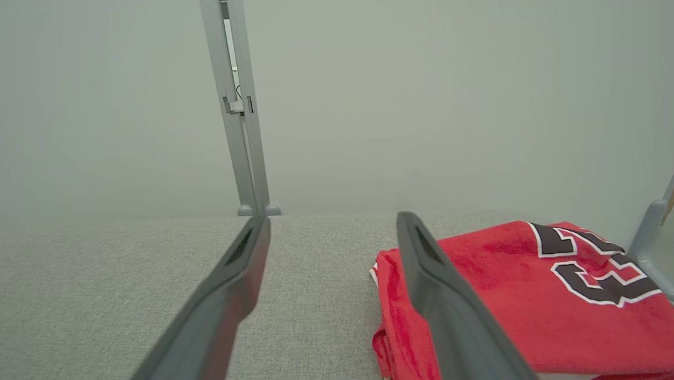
Can you tell if the garment located at <521, 301> is more than 10 centimeters away from the camera? (Y/N)
Y
Verify: the point at <326, 202> has smaller depth from the camera than the point at <326, 274>. (Y/N)
N
How far away from the viewer does the point at <183, 99> sit? In cm, please. Tell me briefly.
Roughly 68.6 centimeters.
Estimate the camera's range to the point at <526, 102>. In cm, please. Tell me briefly.
It's 67.9 centimeters away.
What depth would a depth sensor at the camera report for the point at <633, 108>? In cm, please. Tell me briefly.
About 67.8 centimeters from the camera.
Along the viewing direction, how far away is the point at <187, 111>? In cm, please. Tell me briefly.
It's about 69.8 centimeters away.
what depth is the point at <214, 93> at
In cm, please. Tell me briefly.
Estimated at 68.1 centimeters.
What distance is there between the garment located at <521, 301> and the point at <326, 202>? In cm, please. Tell me briefly.
I get 57.9 centimeters.
